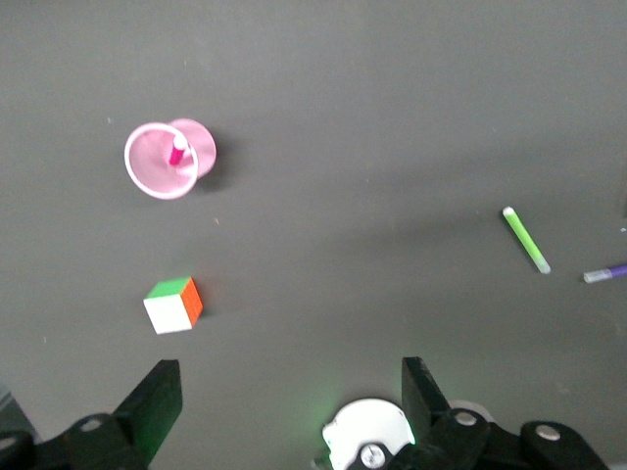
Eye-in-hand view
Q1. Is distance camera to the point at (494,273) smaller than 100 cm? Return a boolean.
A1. True

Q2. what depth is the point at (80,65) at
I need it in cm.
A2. Approximately 50.9 cm

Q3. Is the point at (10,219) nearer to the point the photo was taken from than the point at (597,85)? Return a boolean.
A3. False

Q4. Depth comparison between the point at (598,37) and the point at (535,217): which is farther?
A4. The point at (535,217)

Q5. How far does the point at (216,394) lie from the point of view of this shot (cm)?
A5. Approximately 72.6 cm

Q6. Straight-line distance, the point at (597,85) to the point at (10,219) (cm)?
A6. Approximately 88.6 cm

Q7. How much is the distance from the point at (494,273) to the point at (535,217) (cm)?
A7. Approximately 10.7 cm

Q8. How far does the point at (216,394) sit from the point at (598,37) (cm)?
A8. Approximately 82.2 cm

